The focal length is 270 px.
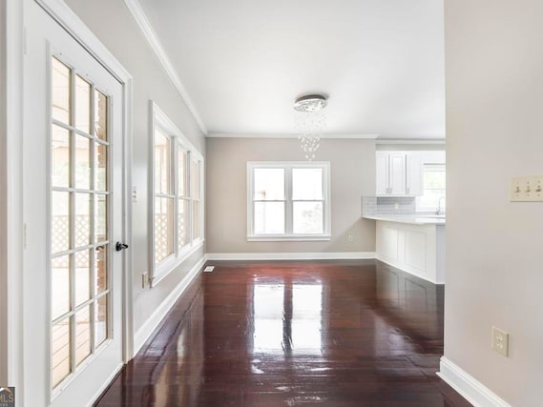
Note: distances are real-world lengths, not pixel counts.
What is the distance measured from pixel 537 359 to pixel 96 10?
290cm

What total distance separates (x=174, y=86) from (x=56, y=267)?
2511mm

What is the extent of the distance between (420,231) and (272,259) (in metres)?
2.74

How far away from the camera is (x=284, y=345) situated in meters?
2.23

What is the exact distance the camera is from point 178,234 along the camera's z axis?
341cm

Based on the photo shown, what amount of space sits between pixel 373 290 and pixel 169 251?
272cm

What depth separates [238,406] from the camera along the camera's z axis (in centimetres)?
155

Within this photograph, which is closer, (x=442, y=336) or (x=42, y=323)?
(x=42, y=323)

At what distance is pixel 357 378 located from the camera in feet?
6.03

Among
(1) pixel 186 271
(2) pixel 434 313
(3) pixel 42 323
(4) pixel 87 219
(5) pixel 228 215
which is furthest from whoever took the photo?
(5) pixel 228 215

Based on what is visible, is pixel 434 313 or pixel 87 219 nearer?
pixel 87 219

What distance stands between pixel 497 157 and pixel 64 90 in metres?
2.27

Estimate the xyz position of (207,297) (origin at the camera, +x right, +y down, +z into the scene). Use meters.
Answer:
(-0.80, 1.17, 3.30)

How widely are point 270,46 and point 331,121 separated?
255cm

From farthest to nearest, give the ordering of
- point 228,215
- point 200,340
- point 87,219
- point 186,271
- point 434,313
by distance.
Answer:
point 228,215, point 186,271, point 434,313, point 200,340, point 87,219

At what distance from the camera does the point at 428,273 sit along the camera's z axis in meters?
4.09

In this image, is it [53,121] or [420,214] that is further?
[420,214]

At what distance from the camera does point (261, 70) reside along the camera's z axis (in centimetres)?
289

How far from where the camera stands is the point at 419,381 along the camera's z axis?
1832 millimetres

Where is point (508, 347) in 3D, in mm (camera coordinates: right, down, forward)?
(1201, 734, 1428)

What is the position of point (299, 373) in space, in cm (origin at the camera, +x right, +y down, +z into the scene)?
(19, 118, 187)

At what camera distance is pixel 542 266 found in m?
1.27

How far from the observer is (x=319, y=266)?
5.05 metres
